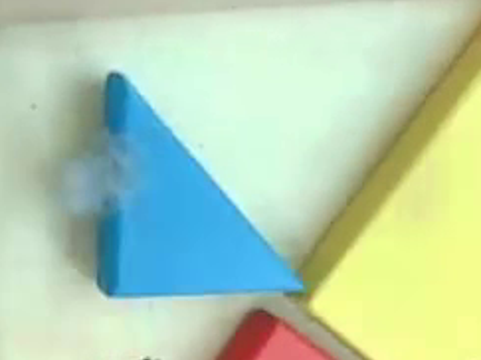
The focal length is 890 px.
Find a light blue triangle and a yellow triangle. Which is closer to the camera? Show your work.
Light blue triangle: at (175, 236), depth ≈ 13.7 cm
Yellow triangle: at (416, 275), depth ≈ 15.8 cm
Comparison: 13.7 < 15.8
Answer: light blue triangle
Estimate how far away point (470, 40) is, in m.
0.16
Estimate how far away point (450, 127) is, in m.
0.15
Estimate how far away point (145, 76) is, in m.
0.14
